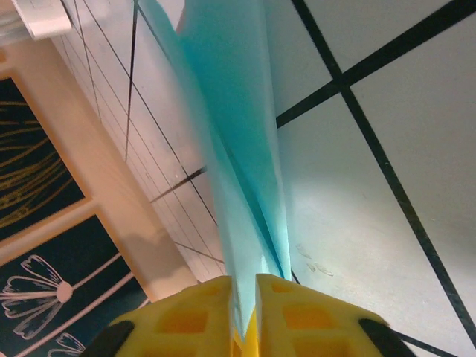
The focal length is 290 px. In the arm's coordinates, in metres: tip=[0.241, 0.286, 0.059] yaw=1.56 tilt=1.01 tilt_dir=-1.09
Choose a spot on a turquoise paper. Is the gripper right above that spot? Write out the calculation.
Turquoise paper: at (219, 53)
Going straight down, the gripper lands at: (343, 216)
Gap right in the picture ~ -0.070 m
Gap up in the picture ~ 0.036 m
Picture right, in the arm's axes = (cos(yaw), sin(yaw)) = (cos(1.56), sin(1.56)) = (0.011, 1.000)
Picture up, in the arm's axes = (-sin(yaw), cos(yaw)) = (-1.000, 0.011)
Move = gap right * picture right + gap up * picture up = -0.070 * (0.011, 1.000) + 0.036 * (-1.000, 0.011) = (-0.037, -0.070) m
New position = tip + move = (0.241, 0.286) + (-0.037, -0.070) = (0.204, 0.216) m
Length of the move = sqrt((-0.037)**2 + (-0.070)**2) = 0.079 m
Lined up (within 0.02 m)? 0.079 >= 0.02, so no
